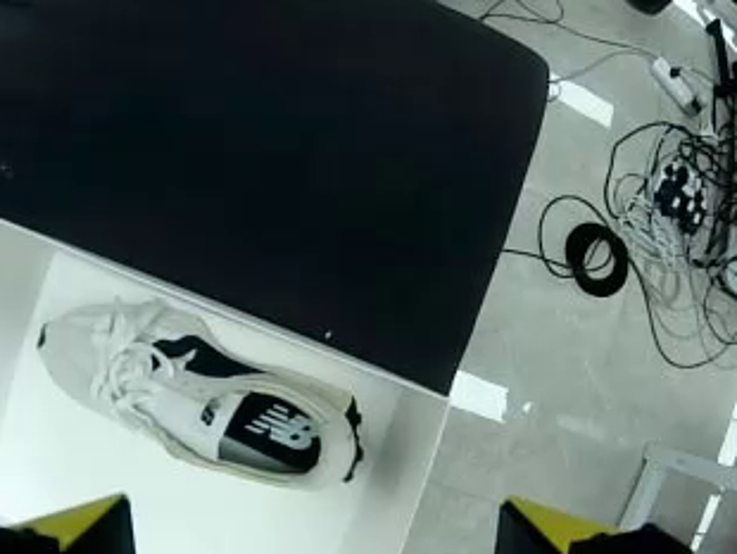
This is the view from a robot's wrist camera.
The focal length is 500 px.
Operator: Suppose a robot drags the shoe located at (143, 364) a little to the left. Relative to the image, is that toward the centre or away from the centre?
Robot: away from the centre
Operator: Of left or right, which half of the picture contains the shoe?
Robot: left
